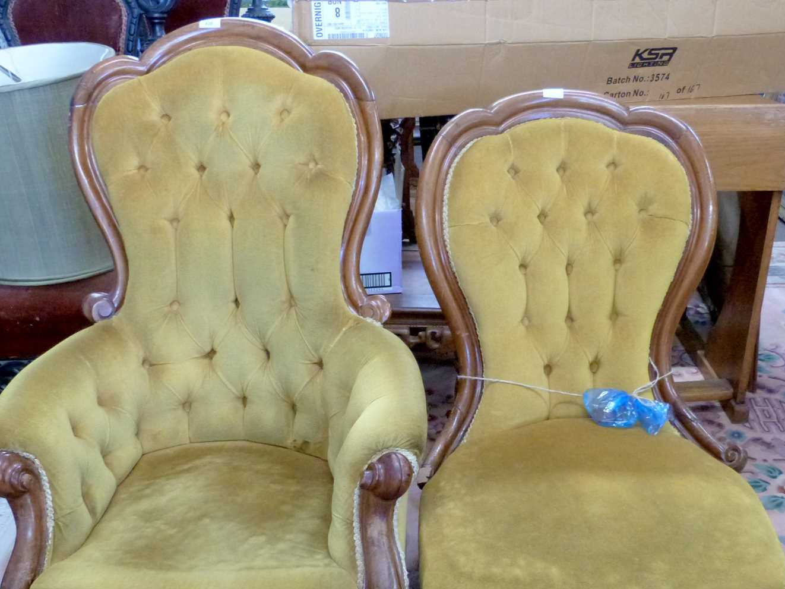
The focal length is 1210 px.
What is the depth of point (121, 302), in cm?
189.5
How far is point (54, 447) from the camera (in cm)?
165.8
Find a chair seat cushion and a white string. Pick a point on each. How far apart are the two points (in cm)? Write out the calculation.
Chair seat cushion: pixel (595, 539), depth: about 167.4 cm
White string: pixel (567, 392), depth: about 193.3 cm
Difference in the image plane: about 20.4 cm
Depth difference = 193.3 - 167.4 = 25.9 cm
Straight-line distance = sqrt(difference in the image plane^2 + depth difference^2) = sqrt(20.4^2 + 25.9^2) = 33.0 cm
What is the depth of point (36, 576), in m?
1.66
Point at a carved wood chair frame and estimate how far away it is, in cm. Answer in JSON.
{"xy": [373, 484], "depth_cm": 159.6}
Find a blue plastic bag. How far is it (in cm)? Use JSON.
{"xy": [625, 409], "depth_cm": 189.1}
